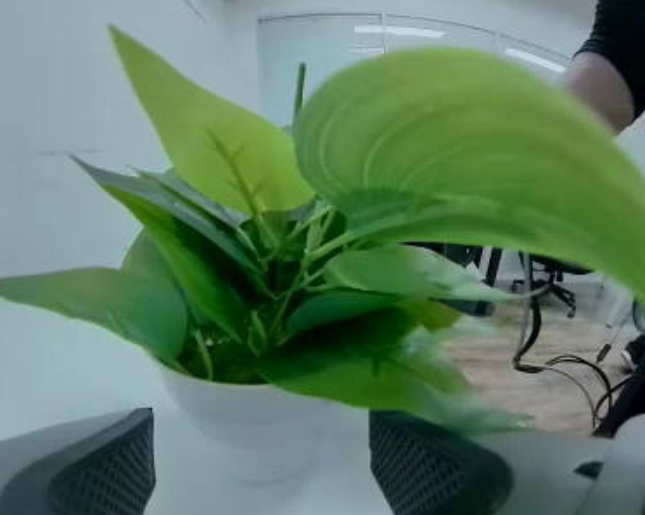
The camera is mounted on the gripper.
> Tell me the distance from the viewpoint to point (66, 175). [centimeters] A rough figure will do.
It's 58 cm away.
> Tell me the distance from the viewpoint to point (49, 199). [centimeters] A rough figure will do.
It's 51 cm away.
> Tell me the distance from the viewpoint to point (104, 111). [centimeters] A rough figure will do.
It's 71 cm away.
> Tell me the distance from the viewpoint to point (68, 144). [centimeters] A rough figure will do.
It's 57 cm away.
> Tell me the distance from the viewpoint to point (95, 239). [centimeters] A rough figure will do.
It's 72 cm away.
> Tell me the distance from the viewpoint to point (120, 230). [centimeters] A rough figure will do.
It's 85 cm away.
